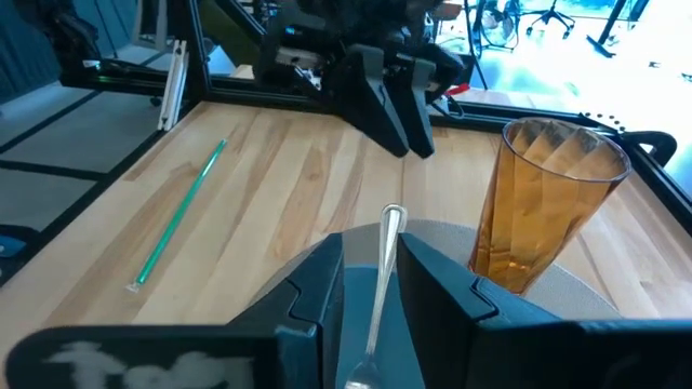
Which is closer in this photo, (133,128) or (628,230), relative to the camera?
(628,230)

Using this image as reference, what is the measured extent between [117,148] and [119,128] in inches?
9.70

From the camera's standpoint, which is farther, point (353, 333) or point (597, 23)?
point (597, 23)

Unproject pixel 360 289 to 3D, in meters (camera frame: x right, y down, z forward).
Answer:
(0.013, 0.075, 0.278)

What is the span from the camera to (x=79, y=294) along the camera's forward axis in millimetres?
329

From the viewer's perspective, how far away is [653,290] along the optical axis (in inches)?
14.21

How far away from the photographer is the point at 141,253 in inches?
14.58

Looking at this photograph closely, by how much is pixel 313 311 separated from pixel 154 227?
398mm

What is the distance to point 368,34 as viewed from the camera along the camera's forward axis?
26.0cm

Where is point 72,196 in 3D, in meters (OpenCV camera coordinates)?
(-1.303, 0.012, 1.677)

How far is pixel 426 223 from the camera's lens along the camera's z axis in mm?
424

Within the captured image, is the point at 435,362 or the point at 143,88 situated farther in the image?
the point at 143,88

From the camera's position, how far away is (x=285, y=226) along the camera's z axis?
411mm

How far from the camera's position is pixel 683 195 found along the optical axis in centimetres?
45.9

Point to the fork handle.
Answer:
[381, 269]

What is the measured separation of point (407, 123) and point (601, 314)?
10.66 inches

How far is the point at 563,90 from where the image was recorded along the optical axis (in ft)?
9.529

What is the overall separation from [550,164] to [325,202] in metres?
0.249
